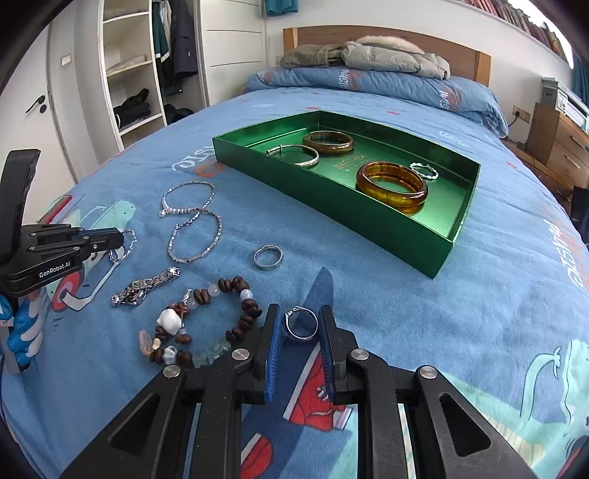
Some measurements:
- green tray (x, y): (331, 206)
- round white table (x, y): not in the image
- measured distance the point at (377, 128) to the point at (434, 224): 8.4 inches
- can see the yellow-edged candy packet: false
